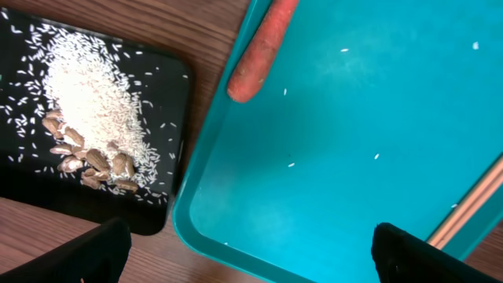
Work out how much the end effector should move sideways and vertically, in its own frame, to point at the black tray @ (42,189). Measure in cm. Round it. left 23 and down 10
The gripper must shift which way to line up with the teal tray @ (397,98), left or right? right
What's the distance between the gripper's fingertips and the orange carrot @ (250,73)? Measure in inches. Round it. 6
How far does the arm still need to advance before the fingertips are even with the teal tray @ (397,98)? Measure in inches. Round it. 6
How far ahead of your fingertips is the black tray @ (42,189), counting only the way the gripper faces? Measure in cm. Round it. 16
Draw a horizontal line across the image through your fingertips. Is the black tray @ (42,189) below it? no
